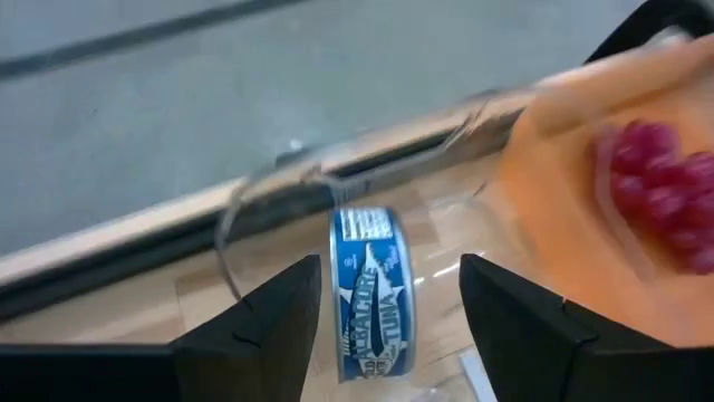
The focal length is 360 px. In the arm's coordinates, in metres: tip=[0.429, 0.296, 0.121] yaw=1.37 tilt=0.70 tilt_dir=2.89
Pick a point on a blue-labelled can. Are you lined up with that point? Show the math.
Blue-labelled can: pixel (373, 290)
Where the gripper would land if lowered straight down: (382, 283)
Error right in the picture ≈ -0.004 m
Error up in the picture ≈ -0.003 m
Picture right, in the arm's axes = (cos(yaw), sin(yaw)) = (cos(1.37), sin(1.37)) = (0.199, 0.980)
Picture up, in the arm's axes = (-sin(yaw), cos(yaw)) = (-0.980, 0.199)
Move = error right · picture right + error up · picture up = -0.004 · (0.199, 0.980) + (-0.003) · (-0.980, 0.199) = (0.002, -0.005) m
New position = tip + move = (0.429, 0.296) + (0.002, -0.005) = (0.431, 0.291) m
Distance to move = √(0.002² + (-0.005)²) = 0.005 m
Lined up (within 0.02 m)? 0.005 < 0.02, so yes
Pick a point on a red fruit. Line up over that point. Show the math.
Red fruit: pixel (665, 199)
Where the gripper would land if lowered straight down: (382, 283)
Error right in the picture ≈ 0.170 m
Error up in the picture ≈ 0.054 m
Picture right, in the arm's axes = (cos(yaw), sin(yaw)) = (cos(1.37), sin(1.37)) = (0.199, 0.980)
Picture up, in the arm's axes = (-sin(yaw), cos(yaw)) = (-0.980, 0.199)
Move = error right · picture right + error up · picture up = 0.170 · (0.199, 0.980) + 0.054 · (-0.980, 0.199) = (-0.019, 0.177) m
New position = tip + move = (0.429, 0.296) + (-0.019, 0.177) = (0.410, 0.473) m
Distance to move = √((-0.019)² + 0.177²) = 0.178 m
Lined up already (within 0.02 m)? 0.178 ≥ 0.02, so no
